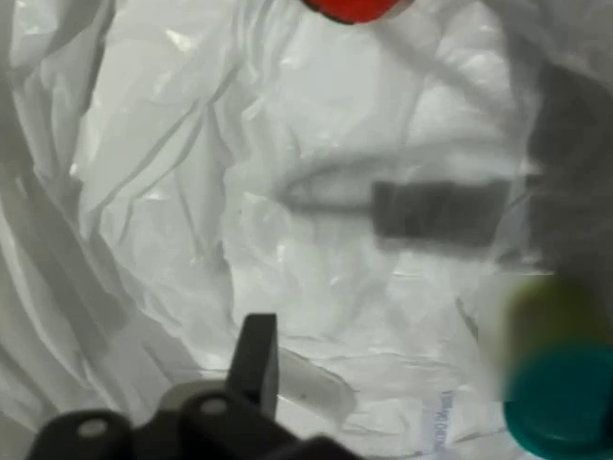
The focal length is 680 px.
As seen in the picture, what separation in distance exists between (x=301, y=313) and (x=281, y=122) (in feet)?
0.281

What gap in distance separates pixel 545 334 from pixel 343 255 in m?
0.083

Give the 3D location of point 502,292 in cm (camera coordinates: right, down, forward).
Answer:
(7.9, 2.5, 27.2)

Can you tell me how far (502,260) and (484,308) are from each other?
0.077 feet

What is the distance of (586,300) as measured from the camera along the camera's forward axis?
0.252m

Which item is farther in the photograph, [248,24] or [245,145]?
[245,145]

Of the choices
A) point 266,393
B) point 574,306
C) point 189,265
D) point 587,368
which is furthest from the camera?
point 189,265

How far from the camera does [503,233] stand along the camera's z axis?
25.9 cm

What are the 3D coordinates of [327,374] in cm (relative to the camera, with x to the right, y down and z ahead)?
(0.9, 6.4, 30.1)

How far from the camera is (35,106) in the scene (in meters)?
0.244

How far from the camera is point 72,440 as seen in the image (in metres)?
0.104

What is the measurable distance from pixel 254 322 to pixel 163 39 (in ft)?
0.423

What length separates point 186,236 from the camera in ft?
0.896

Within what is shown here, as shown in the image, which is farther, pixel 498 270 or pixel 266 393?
pixel 498 270

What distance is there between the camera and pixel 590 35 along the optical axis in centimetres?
16.1

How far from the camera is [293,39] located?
233 mm

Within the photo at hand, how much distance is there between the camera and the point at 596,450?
237mm

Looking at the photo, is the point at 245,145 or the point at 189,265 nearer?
the point at 245,145

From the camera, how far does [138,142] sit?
256 mm

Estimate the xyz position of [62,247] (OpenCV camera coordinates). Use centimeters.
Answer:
(-9.2, 0.7, 26.2)

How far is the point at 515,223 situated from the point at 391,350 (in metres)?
0.079

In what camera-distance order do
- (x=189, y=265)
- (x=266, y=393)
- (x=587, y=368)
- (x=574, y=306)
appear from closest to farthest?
(x=266, y=393) < (x=587, y=368) < (x=574, y=306) < (x=189, y=265)

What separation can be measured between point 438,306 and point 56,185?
0.159 meters
